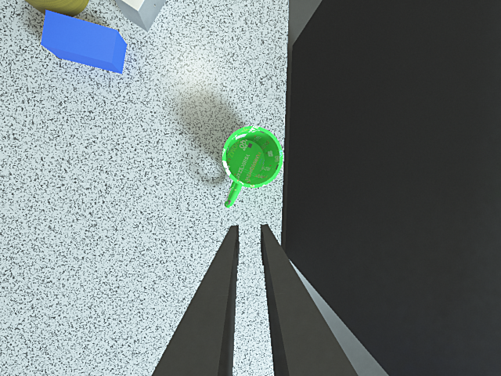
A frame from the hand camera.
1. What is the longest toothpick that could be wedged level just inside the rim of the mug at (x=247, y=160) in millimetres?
71
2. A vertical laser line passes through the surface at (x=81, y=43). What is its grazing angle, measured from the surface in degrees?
90
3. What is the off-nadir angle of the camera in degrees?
10
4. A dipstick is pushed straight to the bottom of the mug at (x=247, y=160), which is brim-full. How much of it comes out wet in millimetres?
69
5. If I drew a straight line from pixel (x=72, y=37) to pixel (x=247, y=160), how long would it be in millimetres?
271
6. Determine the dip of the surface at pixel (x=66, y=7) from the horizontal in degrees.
85
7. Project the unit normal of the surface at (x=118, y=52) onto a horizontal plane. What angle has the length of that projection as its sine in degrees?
90
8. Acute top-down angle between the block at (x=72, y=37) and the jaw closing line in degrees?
13
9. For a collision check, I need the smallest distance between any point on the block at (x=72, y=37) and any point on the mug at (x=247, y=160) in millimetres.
175
